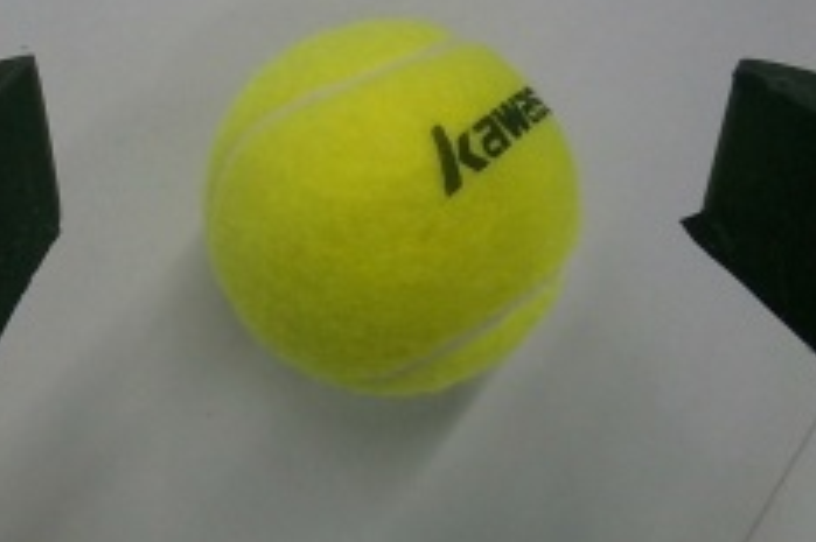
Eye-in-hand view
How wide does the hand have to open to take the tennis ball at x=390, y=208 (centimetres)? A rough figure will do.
approximately 6 centimetres
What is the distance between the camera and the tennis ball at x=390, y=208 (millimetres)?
approximately 107 millimetres
